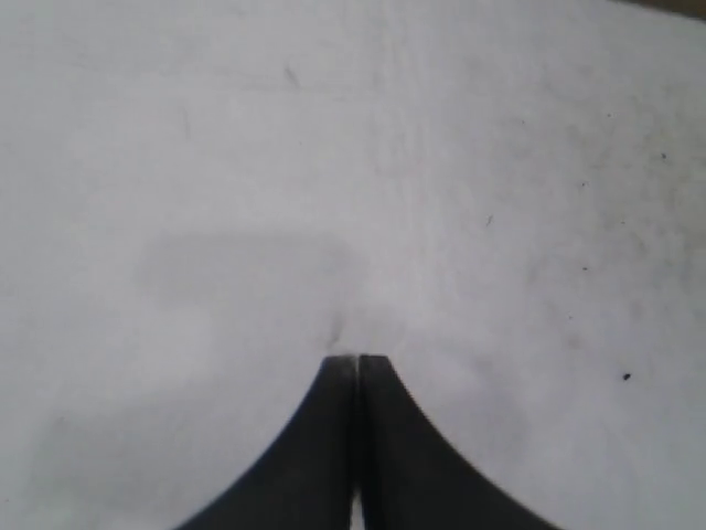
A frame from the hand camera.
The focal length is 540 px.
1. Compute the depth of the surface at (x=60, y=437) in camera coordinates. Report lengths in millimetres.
183 mm
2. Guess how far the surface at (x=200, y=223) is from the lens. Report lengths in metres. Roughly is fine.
0.23 m
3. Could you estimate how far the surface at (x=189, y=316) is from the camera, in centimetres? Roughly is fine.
21 cm
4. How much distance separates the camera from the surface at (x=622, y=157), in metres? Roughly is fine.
0.31 m
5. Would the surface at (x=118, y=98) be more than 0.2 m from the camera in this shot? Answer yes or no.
yes
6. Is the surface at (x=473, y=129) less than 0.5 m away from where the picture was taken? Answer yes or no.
yes
